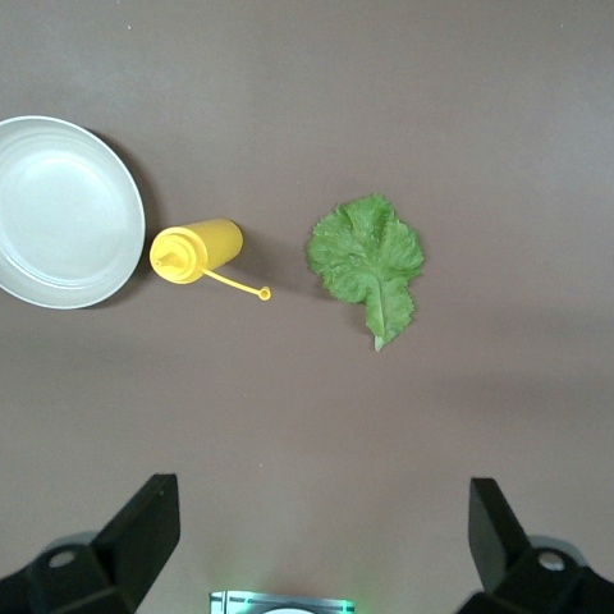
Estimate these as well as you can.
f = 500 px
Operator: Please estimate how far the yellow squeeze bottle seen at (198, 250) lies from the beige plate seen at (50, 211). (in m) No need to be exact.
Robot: 0.24m
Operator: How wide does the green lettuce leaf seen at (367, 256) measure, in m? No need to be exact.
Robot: 0.14m
